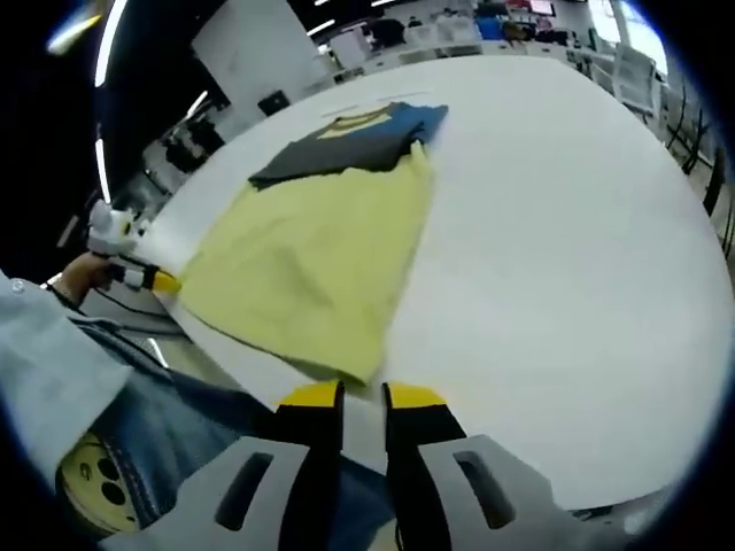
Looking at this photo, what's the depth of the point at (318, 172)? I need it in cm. about 29.9 centimetres
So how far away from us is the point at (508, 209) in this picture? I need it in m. about 0.151 metres
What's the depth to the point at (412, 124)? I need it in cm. about 27.6 centimetres
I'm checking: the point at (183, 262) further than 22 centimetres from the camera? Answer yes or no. yes
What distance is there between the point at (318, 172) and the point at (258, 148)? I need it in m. about 0.508 metres
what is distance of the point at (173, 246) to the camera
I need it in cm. about 47.6 centimetres
